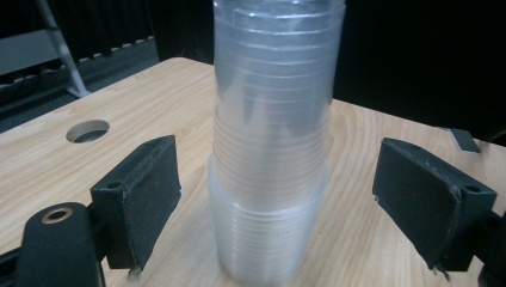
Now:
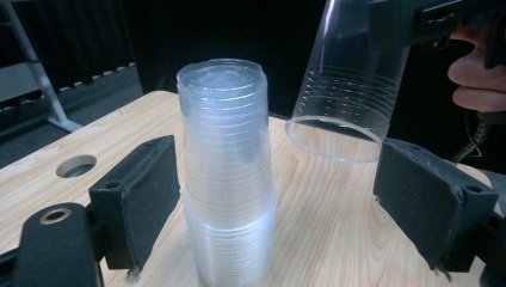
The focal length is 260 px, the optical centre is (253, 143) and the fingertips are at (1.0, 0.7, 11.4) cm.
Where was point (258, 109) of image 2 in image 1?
[327, 55]
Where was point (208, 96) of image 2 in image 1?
[258, 26]
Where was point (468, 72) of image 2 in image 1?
out of view
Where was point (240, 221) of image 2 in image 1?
[278, 204]
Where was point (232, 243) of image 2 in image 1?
[264, 229]
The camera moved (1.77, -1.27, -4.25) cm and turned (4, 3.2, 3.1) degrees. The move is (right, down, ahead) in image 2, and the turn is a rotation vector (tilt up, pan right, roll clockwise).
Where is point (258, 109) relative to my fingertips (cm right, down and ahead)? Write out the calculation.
Same point in image 1: (327, 55)
Lens distortion: small
With the camera's turn undone = (327, 55) rotated by (-4, -3.2, -3.1) degrees = (306, 73)
Shift in x = 306 - 258 = 48 px
Pixels from centre = 306 - 253 = 53 px
Depth = (focal length * move right - pixels from centre * move ahead) / shift = (260 * 1.77 - 53 * (-4.25)) / 48 = (460.2 - (-225.25)) / 48 = 685.45 / 48 = 14.3 cm
Right of the camera = (x - centre x) * depth / focal length = (258 - 253) * 14.3 / 260 = 0.3 cm
Down from the camera = (y - centre y) * depth / focal length = (109 - 143) * 14.3 / 260 = -1.9 cm
From the fingertips = (right, down, depth) - fingertips = (0.3, -1.9, 14.3) - (1.0, 0.7, 11.4) = (-0.7, -2.6, 2.9) cm
If I closed now, would that point be between the fingertips? no
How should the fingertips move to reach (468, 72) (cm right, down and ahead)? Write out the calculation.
Same point in image 1: out of view, so can't triangulate
Depth by eye ~ 17.3 cm
Right of the camera ~ 14.5 cm
Down from the camera ~ -4.8 cm
From the fingertips = (right, down, depth) - fingertips = (14.5, -4.8, 17.3) - (1.0, 0.7, 11.4) = (13.5, -5.5, 5.9) cm
If I closed now, would that point be between the fingertips? no
